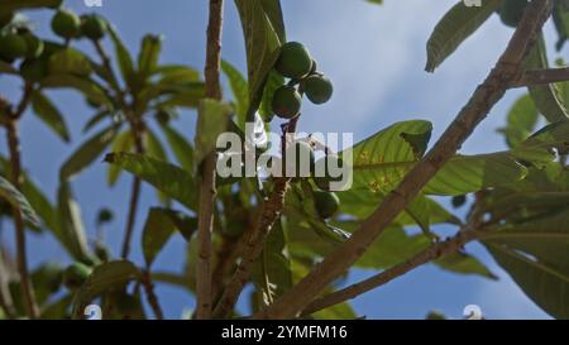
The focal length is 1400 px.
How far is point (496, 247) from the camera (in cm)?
119.2
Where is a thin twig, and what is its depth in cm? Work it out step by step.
Position in the image: (257, 236)
Endpoints: (221, 317), (297, 115)
Apparent span = sqrt((297 - 221)**2 + (317 - 115)**2) = 216 px
Real span ~ 14.4 cm
Distance = focal length * real span / apparent span = 1400 * 14.4 / 216 = 93.3 cm
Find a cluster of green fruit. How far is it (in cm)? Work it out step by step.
Position in the image: (321, 182)
Endpoints: (297, 142), (336, 211)
Apparent span = sqrt((336 - 297)**2 + (211 - 142)**2) = 79 px
Real span ~ 6.0 cm
Distance = focal length * real span / apparent span = 1400 * 6.0 / 79 = 106.3 cm
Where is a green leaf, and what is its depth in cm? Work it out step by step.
Position in the image: (158, 176)
Endpoints: (110, 153), (196, 196)
Apparent span = sqrt((196 - 110)**2 + (196 - 153)**2) = 96 px
Real span ~ 7.9 cm
Distance = focal length * real span / apparent span = 1400 * 7.9 / 96 = 115.2 cm
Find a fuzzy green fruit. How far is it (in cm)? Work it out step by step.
Position in the image: (299, 159)
Endpoints: (293, 176), (304, 142)
Apparent span = sqrt((304 - 293)**2 + (176 - 142)**2) = 36 px
Real span ~ 2.5 cm
Distance = focal length * real span / apparent span = 1400 * 2.5 / 36 = 97.2 cm
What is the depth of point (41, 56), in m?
1.46
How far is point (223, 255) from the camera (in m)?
1.46
